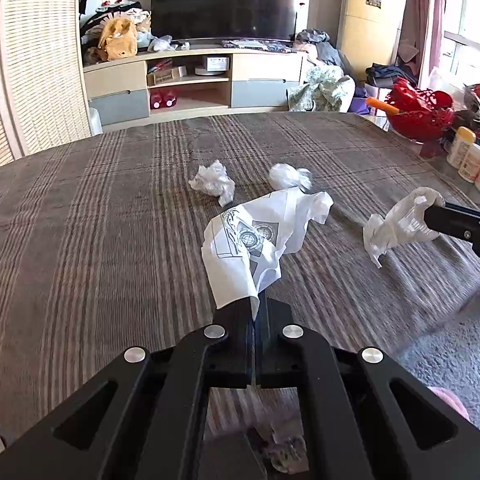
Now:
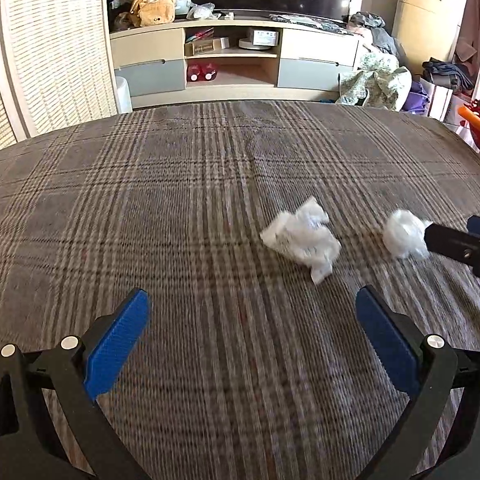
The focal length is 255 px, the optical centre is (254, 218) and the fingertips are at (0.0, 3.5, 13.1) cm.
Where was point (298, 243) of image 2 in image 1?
[207, 181]
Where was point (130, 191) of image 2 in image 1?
[115, 176]
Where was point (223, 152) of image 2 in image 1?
[173, 150]
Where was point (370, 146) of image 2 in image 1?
[279, 137]
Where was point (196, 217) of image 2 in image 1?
[155, 184]
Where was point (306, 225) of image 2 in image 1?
[213, 171]
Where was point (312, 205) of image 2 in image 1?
[217, 164]
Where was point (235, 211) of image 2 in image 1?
[178, 178]
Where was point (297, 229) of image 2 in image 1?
[207, 174]
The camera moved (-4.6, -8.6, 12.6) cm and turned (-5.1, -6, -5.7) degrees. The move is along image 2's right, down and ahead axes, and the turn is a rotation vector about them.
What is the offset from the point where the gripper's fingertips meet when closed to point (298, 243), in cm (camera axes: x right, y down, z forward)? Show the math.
Same point in image 1: (207, 181)
Lens distortion: small
With the camera's turn undone = (207, 181) rotated by (5.1, 6, 5.7) degrees = (239, 155)
Disparity in y = 155 - 243 = -88 px
Pixels from centre = 155 - 218 = -63 px
Depth = (focal length * move down - pixels from centre * move ahead) / disparity = (255 * (-8.6) - (-63) * 12.6) / (-88) = (-2193 - (-793.8)) / (-88) = -1399.2 / (-88) = 15.9 cm
Right of the camera = (x - centre x) * depth / focal length = (298 - 254) * 15.9 / 255 = 2.7 cm
Down from the camera = (y - centre y) * depth / focal length = (243 - 218) * 15.9 / 255 = 1.6 cm
Offset = (right, down, depth) - fingertips = (2.7, 1.6, 15.9) - (0.0, 3.5, 13.1) = (2.7, -1.9, 2.8) cm
Would the fingertips close on that exact spot? no
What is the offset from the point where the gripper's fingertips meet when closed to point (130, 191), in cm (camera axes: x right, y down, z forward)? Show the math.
Same point in image 1: (115, 176)
Lens distortion: too large to triangulate
Estimated depth ~ 22.0 cm
Right of the camera ~ -11.7 cm
Down from the camera ~ -2.5 cm
Offset = (right, down, depth) - fingertips = (-11.7, -2.5, 22.0) - (0.0, 3.5, 13.1) = (-11.7, -6.0, 8.9) cm
Would the fingertips close on that exact spot? no
